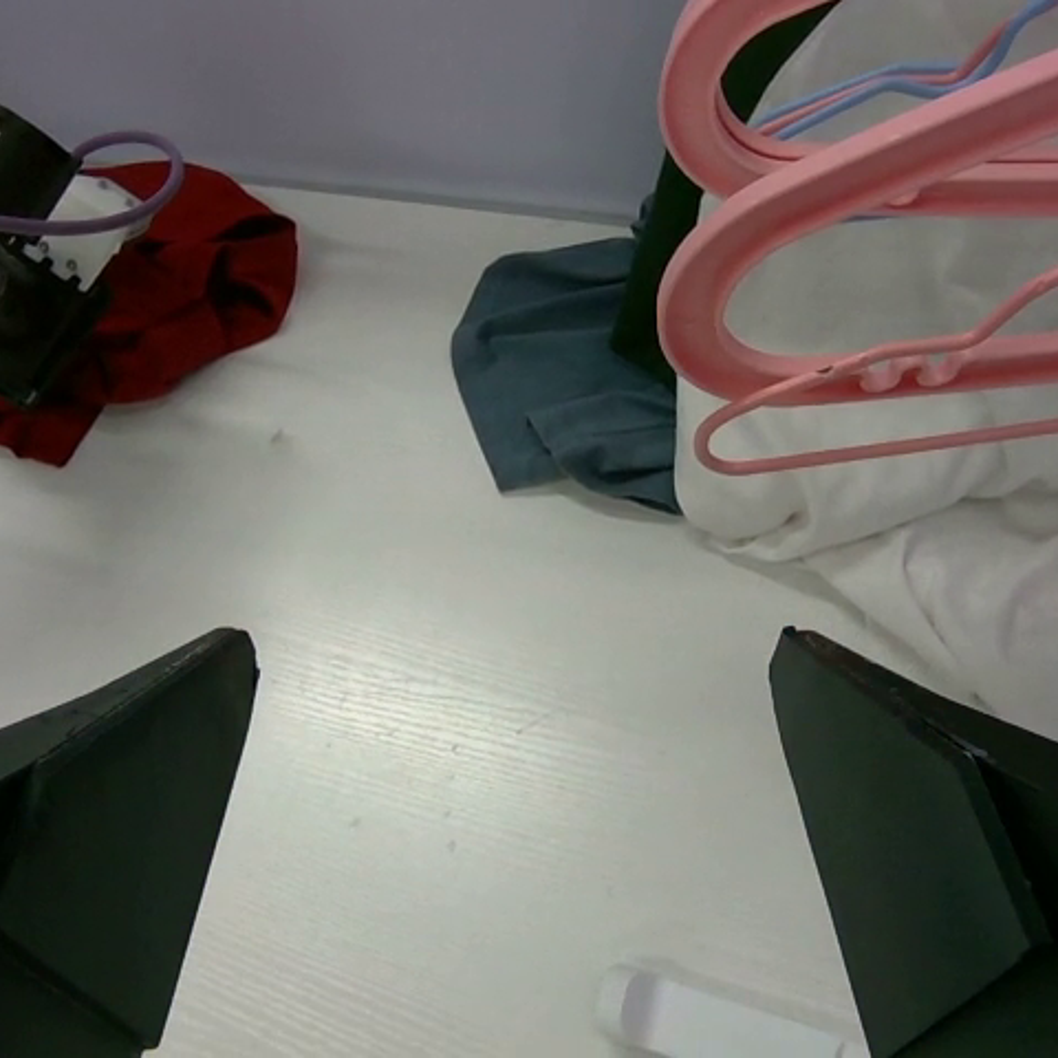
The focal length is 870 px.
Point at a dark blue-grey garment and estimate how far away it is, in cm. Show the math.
Position in the image: (556, 406)
Opposite edges: (466, 404), (649, 375)
Span in the image = sqrt((649 - 466)^2 + (404 - 375)^2) = 185 px
Real span: about 12.4 cm
Distance = focal length * real span / span in the image = 870 * 12.4 / 185 = 58.3 cm
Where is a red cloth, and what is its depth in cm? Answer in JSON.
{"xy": [203, 285], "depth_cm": 63.9}
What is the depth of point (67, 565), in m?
0.57
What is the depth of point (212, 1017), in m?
0.41
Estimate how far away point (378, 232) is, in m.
0.71
